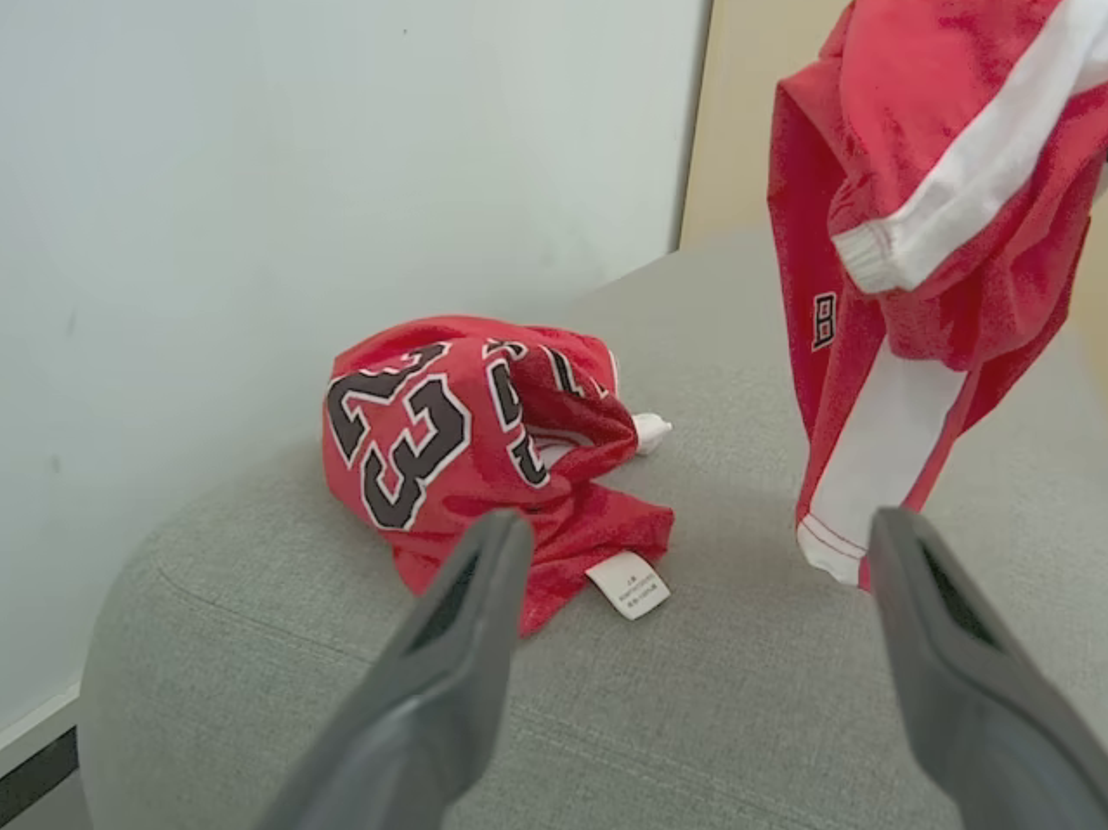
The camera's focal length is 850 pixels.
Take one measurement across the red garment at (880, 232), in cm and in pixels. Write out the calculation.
Physical size ≈ 10.2 cm
Edges: (770, 177), (1060, 323)
Apparent size = √((1060 - 770)² + (323 - 177)²) = 325 px
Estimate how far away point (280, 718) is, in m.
0.360
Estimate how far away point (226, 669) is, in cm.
36.8
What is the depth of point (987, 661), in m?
0.077
